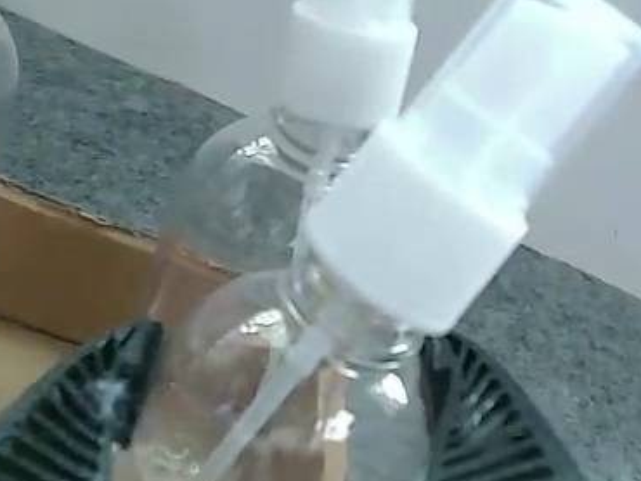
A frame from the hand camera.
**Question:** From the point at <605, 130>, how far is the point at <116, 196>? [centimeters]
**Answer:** 20.2

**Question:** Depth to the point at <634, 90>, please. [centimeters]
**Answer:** 31.9

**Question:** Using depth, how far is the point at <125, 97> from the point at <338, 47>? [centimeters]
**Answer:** 20.2

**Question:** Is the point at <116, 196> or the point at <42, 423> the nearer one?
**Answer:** point at <42, 423>

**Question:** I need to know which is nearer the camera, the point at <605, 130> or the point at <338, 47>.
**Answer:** point at <338, 47>

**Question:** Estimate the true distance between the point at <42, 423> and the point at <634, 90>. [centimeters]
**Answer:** 28.7

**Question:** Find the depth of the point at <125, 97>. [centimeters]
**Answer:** 31.1

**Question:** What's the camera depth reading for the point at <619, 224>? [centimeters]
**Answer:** 35.4

